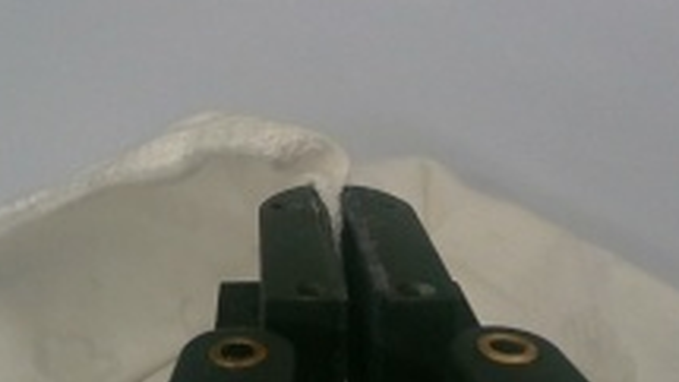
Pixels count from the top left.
Q: is the surface at (607,89) nearer to camera compared to the surface at (424,17)
A: Yes.
Q: Guess how far the surface at (671,364) is from the lens. A rough figure will do.
A: 14 centimetres.
Q: How far is the surface at (671,364) to the surface at (317,285)? A rough figure will do.
A: 9 centimetres.
Q: If I'm looking through this camera, how far away is the surface at (630,61)? A rough figure will do.
A: 20 centimetres.
Q: At what distance from the camera does the surface at (437,115) appear? A rough figure will do.
A: 20 centimetres.
Q: How far from the camera would you say the surface at (317,285) is? A rough figure will do.
A: 9 centimetres.
Q: Guess how far the surface at (380,115) is from the lens. A rough figure will do.
A: 20 centimetres.
